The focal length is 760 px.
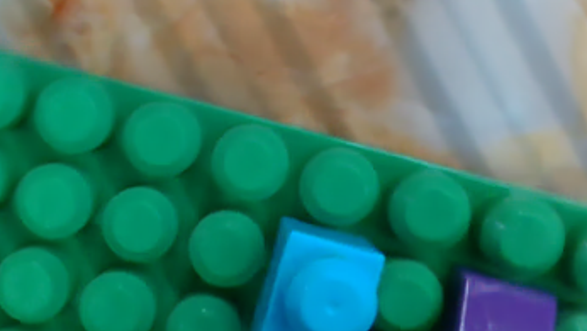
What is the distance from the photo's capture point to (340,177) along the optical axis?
23.2 cm

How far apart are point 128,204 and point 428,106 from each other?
0.130 m

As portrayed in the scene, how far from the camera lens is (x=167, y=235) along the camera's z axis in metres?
0.240

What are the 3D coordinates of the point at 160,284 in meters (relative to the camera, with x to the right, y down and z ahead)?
(-0.043, 0.039, 0.247)

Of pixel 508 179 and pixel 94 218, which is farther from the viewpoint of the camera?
pixel 508 179

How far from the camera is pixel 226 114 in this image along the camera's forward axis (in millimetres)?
246

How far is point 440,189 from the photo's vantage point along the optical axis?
23.2 centimetres

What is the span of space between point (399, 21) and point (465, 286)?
0.388ft

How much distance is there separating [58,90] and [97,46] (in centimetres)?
6.9

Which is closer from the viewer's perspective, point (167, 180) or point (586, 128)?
point (167, 180)

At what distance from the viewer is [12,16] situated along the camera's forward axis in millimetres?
296

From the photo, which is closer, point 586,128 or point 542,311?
point 542,311

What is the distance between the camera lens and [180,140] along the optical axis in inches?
9.30

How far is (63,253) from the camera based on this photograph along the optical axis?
0.814 ft

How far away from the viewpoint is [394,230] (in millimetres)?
240

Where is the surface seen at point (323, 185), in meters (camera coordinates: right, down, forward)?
(0.009, 0.006, 0.232)

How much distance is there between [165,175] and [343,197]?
57 mm

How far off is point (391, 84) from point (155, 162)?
110 mm

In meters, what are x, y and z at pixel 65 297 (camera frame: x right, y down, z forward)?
(-0.073, 0.043, 0.241)

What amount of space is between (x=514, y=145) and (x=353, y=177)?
0.337 feet

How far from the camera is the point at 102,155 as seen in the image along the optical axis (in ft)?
0.812
